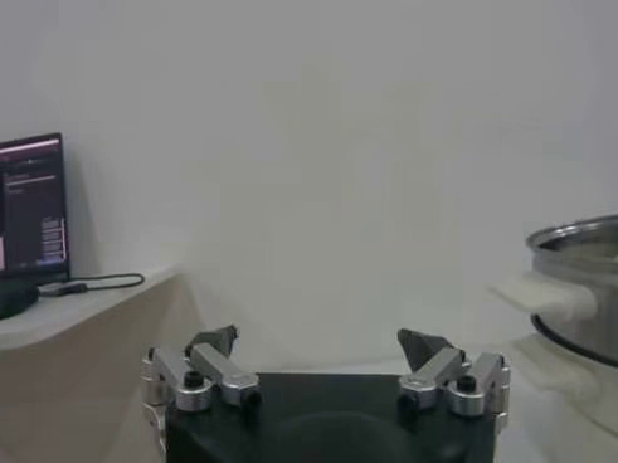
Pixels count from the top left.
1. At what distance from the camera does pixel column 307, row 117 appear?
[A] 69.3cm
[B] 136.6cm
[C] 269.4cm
[A] 69.3cm
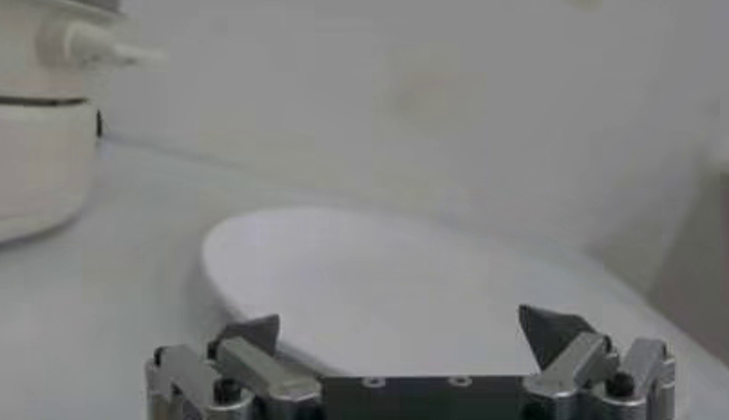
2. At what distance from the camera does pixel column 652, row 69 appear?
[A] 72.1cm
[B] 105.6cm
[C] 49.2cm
[A] 72.1cm
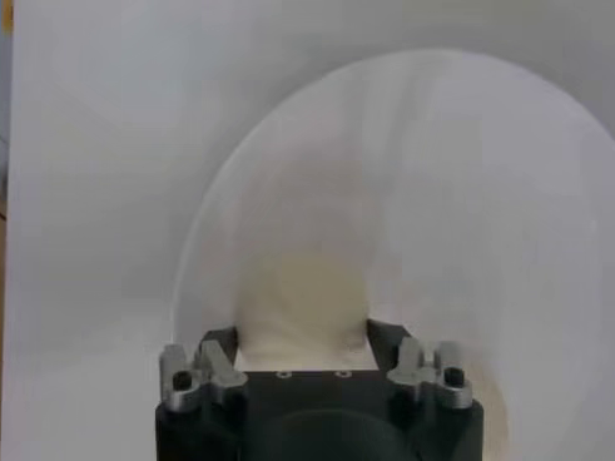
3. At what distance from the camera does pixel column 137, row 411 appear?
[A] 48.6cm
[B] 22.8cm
[B] 22.8cm
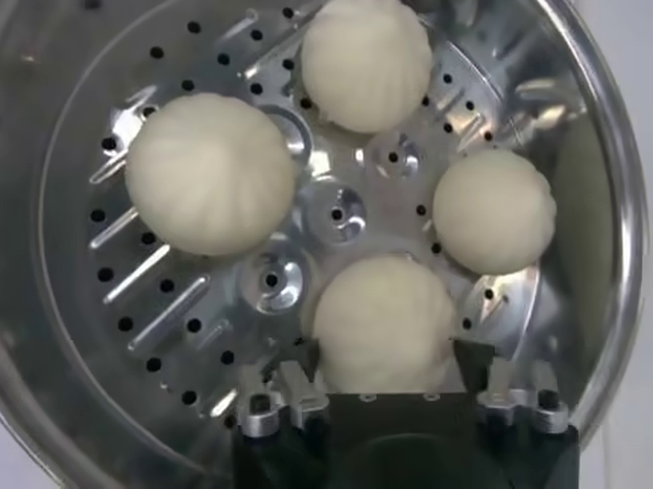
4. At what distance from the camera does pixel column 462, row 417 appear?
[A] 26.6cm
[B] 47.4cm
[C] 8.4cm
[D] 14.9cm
[D] 14.9cm
